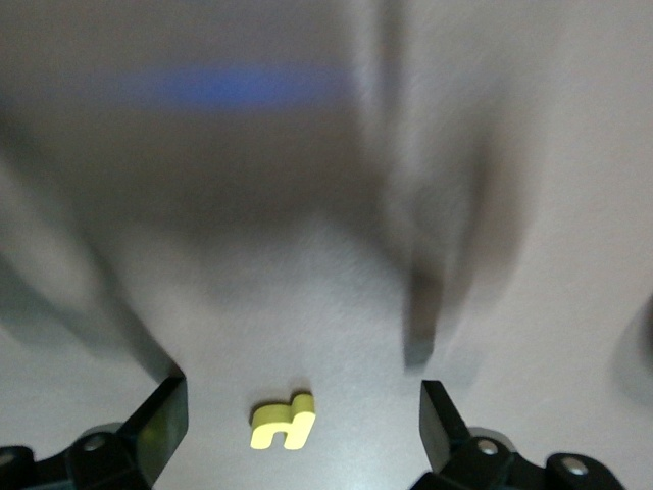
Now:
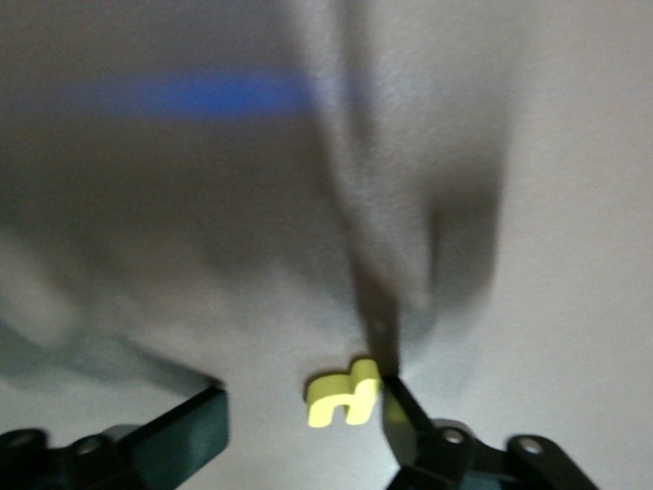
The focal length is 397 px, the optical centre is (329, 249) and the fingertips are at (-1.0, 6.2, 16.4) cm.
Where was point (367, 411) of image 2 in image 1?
[303, 440]
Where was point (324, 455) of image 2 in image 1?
[263, 473]
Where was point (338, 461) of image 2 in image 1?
[276, 481]
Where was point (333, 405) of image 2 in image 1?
[273, 430]
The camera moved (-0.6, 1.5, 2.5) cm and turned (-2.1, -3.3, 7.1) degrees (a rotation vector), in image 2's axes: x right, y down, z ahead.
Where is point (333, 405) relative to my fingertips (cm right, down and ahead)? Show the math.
Same point in image 1: (273, 430)
Lens distortion: small
Corrected for the turn = (273, 430) rotated by (2.1, 3.3, -7.1) degrees = (318, 416)
Disparity in x = 318 - 333 = -15 px
Pixels from centre = 318 - 329 = -11 px
Depth = (focal length * move right - pixels from centre * move ahead) / disparity = (397 * (-0.6) - (-11) * 2.5) / (-15) = (-238.2 - (-27.5)) / (-15) = -210.7 / (-15) = 14.0 cm
Right of the camera = (x - centre x) * depth / focal length = (333 - 329) * 14.0 / 397 = 0.1 cm
Down from the camera = (y - centre y) * depth / focal length = (405 - 249) * 14.0 / 397 = 5.5 cm
Offset = (right, down, depth) - fingertips = (0.1, 5.5, 14.0) - (-1.0, 6.2, 16.4) = (1.1, -0.7, -2.4) cm
Between the fingers? yes
